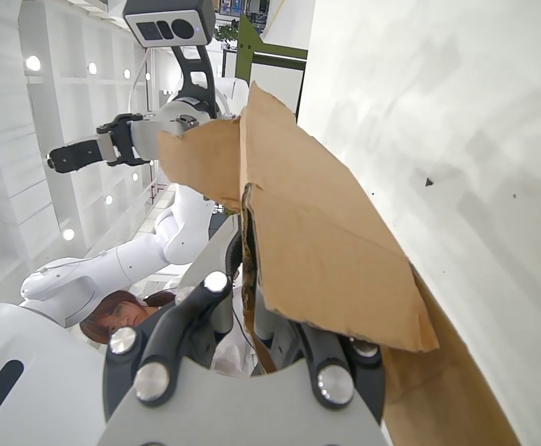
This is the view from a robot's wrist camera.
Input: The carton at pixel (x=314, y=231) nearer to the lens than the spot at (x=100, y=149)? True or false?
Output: True
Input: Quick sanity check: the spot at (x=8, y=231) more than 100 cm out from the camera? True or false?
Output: True
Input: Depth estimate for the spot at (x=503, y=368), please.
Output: The depth is 14.6 cm.
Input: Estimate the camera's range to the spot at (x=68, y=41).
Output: It's 335.8 cm away.
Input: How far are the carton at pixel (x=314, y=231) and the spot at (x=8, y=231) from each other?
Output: Close to 486.8 cm.
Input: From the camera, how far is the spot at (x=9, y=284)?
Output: Roughly 306.7 cm.
